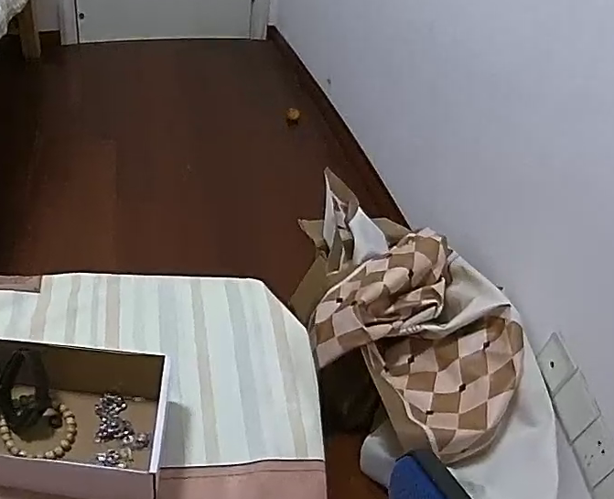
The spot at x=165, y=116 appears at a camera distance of 1.864 m.
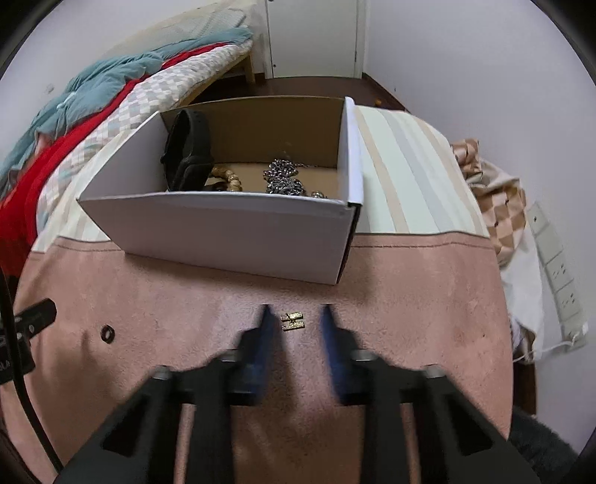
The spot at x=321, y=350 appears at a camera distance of 0.119 m.
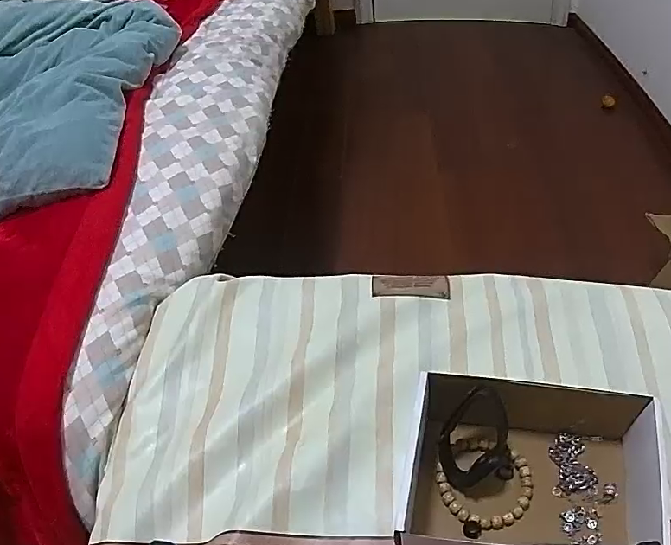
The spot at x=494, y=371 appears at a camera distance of 0.442 m.
